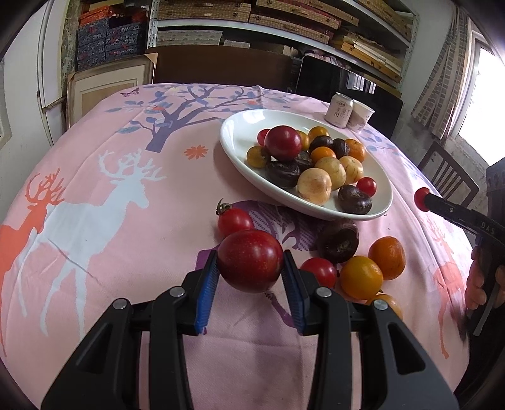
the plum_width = 1.4 inches.
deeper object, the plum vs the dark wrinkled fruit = The dark wrinkled fruit.
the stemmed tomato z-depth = 5.9 inches.
